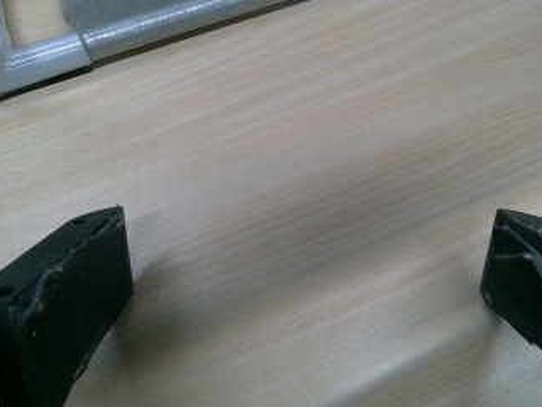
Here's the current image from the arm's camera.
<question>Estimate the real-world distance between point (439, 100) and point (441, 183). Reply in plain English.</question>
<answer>Best guess: 33 millimeters.</answer>
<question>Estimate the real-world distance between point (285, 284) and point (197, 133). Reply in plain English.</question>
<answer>Best guess: 57 millimeters.</answer>
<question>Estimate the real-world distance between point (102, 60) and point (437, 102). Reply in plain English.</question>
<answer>Best guess: 121 millimeters.</answer>
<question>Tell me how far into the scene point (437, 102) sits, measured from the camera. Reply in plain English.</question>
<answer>126 millimeters from the camera.</answer>
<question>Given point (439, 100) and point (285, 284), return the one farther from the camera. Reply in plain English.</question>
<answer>Point (439, 100) sits farther back.</answer>
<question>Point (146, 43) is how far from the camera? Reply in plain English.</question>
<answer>133 millimeters, roughly.</answer>
